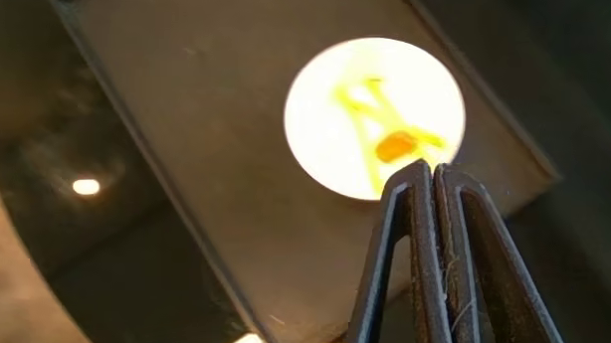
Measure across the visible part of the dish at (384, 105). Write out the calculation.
True size ≈ 12.2 cm
Endpoints: (294, 156), (447, 71)
Size in the image = sqrt((447 - 294)^2 + (156 - 71)^2) = 175 px
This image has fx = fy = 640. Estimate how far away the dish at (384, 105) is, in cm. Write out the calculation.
Distance = focal length * true size / size in the image = 640 * 12.2 / 175 = 44.6 cm
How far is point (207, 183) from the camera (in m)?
0.476
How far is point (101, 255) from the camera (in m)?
0.470
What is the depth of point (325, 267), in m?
0.453
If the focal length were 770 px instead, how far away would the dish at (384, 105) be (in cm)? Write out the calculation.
Distance = focal length * true size / size in the image = 770 * 12.2 / 175 = 53.7 cm
